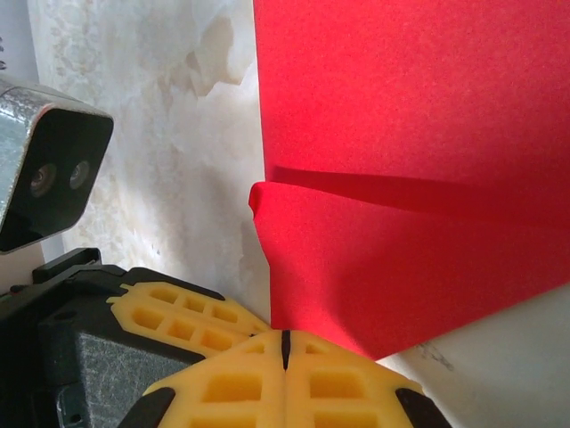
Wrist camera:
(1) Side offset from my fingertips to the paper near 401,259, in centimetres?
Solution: right 2.7
